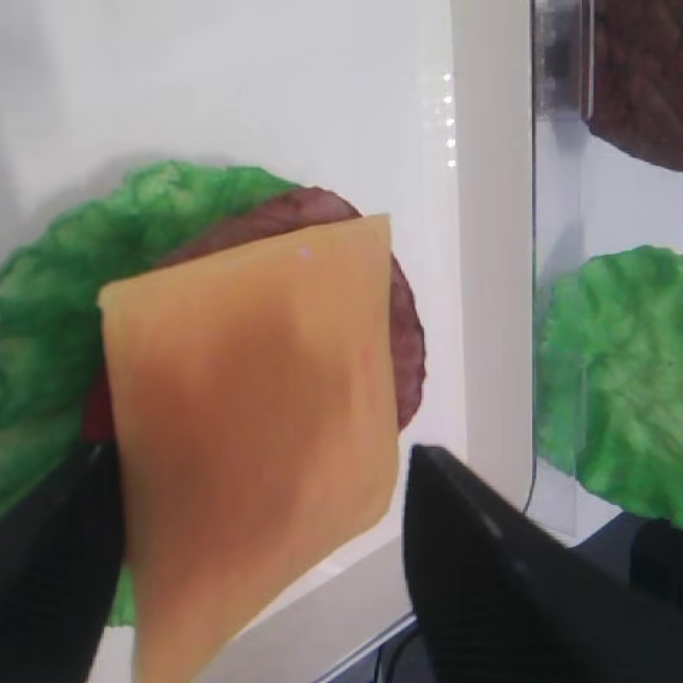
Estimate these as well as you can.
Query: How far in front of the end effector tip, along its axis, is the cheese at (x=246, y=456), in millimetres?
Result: 19mm.
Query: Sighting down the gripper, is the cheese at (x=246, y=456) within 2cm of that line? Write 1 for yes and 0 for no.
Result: 1
